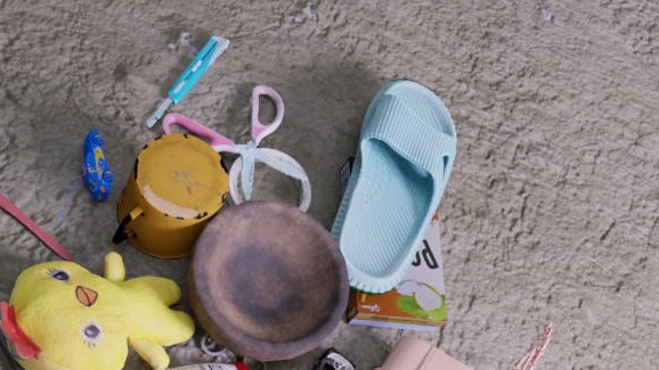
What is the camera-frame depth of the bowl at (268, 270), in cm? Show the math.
Opposite edges: (187, 280), (348, 280)
True span across the view ≈ 16.0 cm
Apparent span = 348 − 187 = 161 px
Focal length ≈ 1050 px
Depth = focal length × true span / apparent span = 1050 × 16.0 / 161 = 104.3 cm
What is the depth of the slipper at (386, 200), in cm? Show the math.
Opposite edges: (423, 85), (363, 291)
True span across the view ≈ 23.0 cm
Apparent span = √((423 − 363)² + (291 − 85)²) = 215 px
Depth = focal length × true span / apparent span = 1050 × 23.0 / 215 = 112.3 cm
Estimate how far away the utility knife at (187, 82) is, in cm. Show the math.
Opposite edges: (223, 36), (148, 127)
True span across the view ≈ 13.0 cm
Apparent span = √((223 − 148)² + (127 − 36)²) = 118 px
Depth = focal length × true span / apparent span = 1050 × 13.0 / 118 = 115.7 cm
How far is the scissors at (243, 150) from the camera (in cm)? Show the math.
Opposite edges: (261, 85), (303, 212)
True span across the view ≈ 14.6 cm
Apparent span = √((303 − 261)² + (212 − 85)²) = 134 px
Depth = focal length × true span / apparent span = 1050 × 14.6 / 134 = 114.4 cm
